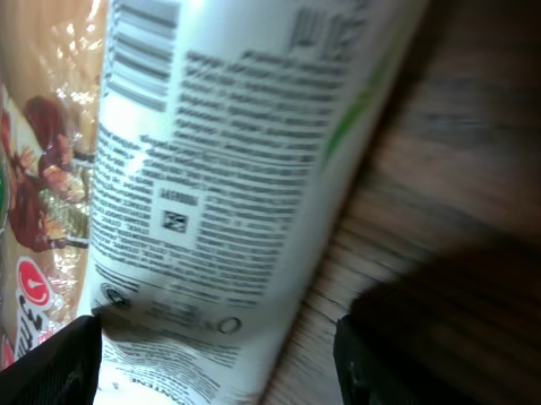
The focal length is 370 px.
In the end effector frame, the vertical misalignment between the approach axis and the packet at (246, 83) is 0.06 metres up.
